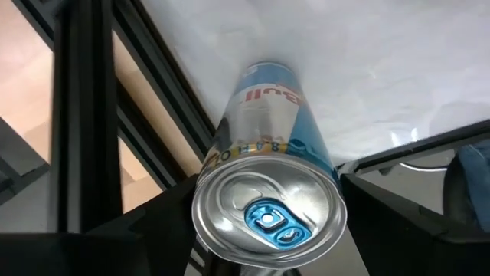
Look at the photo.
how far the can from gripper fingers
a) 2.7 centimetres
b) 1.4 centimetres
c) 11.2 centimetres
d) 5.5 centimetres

a) 2.7 centimetres

